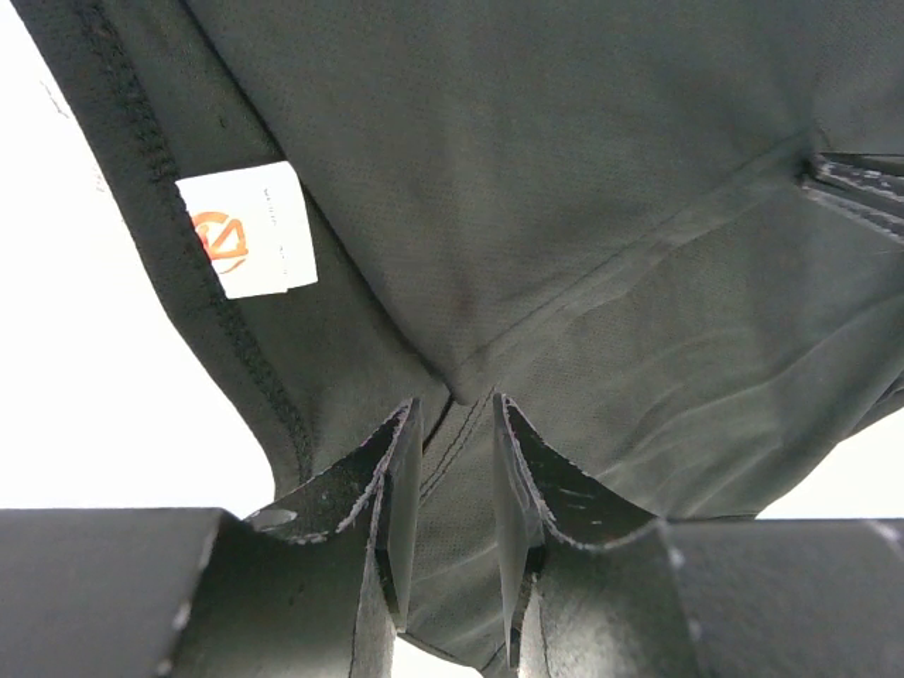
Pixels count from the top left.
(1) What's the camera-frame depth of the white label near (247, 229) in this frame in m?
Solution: Approximately 0.130 m
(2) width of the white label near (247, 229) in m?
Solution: Approximately 0.025 m
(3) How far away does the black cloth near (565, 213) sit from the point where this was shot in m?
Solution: Approximately 0.169 m
